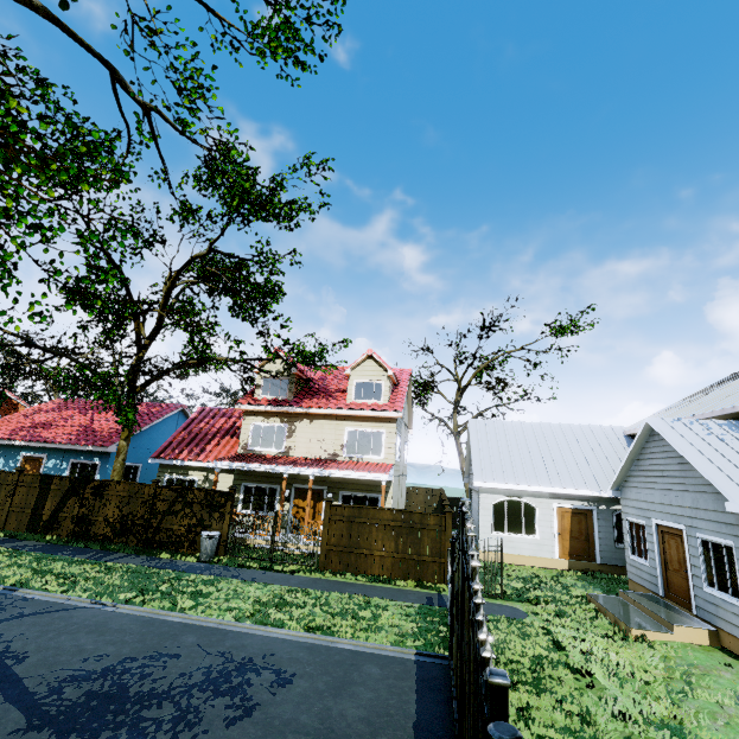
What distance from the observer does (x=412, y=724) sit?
599 cm

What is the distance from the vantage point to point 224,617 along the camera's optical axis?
369 inches

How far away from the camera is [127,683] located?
257 inches

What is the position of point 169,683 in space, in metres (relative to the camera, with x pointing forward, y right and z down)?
(6.60, -3.47, 5.46)

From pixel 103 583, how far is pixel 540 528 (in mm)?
16162

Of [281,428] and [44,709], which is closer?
[44,709]

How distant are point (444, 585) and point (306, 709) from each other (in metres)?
7.50

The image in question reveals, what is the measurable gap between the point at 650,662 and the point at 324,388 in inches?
633

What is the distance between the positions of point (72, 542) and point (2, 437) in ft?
39.7

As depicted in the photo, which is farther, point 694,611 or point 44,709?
point 694,611

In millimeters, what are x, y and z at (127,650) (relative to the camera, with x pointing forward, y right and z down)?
(7612, -4822, 5627)

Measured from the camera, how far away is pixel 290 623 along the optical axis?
9.39 meters

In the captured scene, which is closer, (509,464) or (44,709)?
(44,709)

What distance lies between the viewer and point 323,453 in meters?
18.6

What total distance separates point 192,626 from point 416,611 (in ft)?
18.9

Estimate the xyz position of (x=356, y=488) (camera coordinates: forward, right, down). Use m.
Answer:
(17.92, -0.60, 5.64)

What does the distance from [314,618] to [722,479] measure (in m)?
10.7

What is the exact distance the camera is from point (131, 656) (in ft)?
24.3

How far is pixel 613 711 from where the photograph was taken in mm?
6371

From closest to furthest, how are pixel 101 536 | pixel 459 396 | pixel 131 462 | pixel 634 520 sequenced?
pixel 634 520
pixel 101 536
pixel 131 462
pixel 459 396

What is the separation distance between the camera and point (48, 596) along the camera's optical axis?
1010cm

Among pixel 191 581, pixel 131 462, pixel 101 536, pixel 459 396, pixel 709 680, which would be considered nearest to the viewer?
pixel 709 680

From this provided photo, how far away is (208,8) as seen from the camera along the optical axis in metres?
12.5
